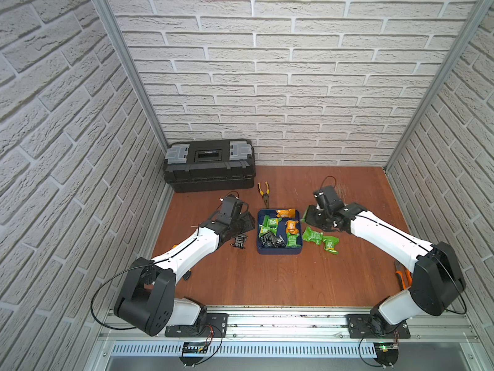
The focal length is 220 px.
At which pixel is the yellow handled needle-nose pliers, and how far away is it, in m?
(265, 196), 1.103 m
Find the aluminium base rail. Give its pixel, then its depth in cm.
(278, 339), 76.0 cm
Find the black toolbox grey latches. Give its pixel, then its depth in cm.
(189, 165), 98.8 cm
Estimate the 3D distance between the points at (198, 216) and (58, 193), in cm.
51.5
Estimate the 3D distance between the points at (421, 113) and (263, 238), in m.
0.87
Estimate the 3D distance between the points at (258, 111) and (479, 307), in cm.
107.9
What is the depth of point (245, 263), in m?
0.90
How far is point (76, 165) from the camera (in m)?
0.63
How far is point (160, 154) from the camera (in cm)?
113.1
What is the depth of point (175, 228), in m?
1.00
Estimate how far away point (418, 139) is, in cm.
102.8
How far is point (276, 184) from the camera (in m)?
1.16
